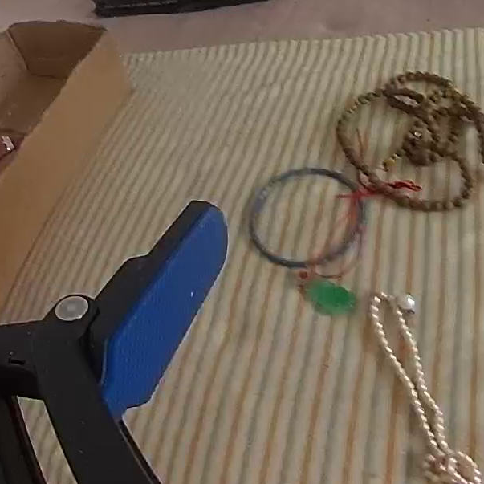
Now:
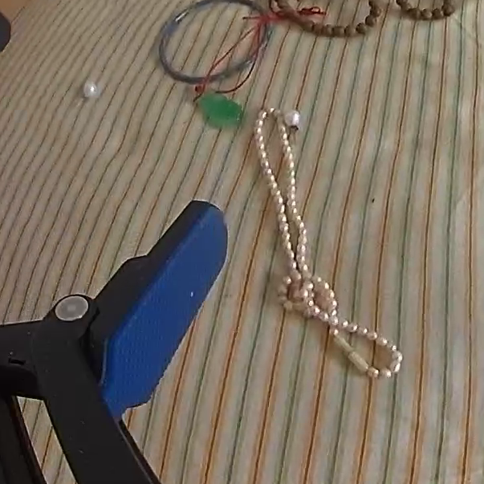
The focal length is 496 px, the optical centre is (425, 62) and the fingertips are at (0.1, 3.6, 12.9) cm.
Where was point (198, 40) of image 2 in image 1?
[291, 220]
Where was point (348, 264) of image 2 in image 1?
out of view
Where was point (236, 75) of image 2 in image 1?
[339, 259]
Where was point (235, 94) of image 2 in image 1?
[342, 279]
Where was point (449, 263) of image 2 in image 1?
out of view
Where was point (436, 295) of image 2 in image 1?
out of view
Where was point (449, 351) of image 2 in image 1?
out of view
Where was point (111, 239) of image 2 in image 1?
[240, 432]
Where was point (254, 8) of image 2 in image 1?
[342, 182]
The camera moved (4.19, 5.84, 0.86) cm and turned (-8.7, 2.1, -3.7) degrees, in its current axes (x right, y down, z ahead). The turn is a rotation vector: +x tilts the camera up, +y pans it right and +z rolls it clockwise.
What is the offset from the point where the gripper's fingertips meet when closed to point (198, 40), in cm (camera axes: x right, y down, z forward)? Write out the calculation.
Match in image 1: (291, 220)
Lens distortion: too large to triangulate
Depth ≈ 27.7 cm
Right of the camera ≈ -13.7 cm
Down from the camera ≈ -1.3 cm
From the fingertips = (right, down, depth) - fingertips = (-13.7, -1.3, 27.7) - (0.1, 3.6, 12.9) = (-13.8, -4.9, 14.8) cm
Between the fingers? no
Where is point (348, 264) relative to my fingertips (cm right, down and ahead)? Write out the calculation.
Match in image 1: out of view, so can't triangulate
Depth ≈ 19.3 cm
Right of the camera ≈ -3.2 cm
Down from the camera ≈ 8.4 cm
From the fingertips = (right, down, depth) - fingertips = (-3.2, 8.4, 19.3) - (0.1, 3.6, 12.9) = (-3.3, 4.8, 6.4) cm
Between the fingers? no
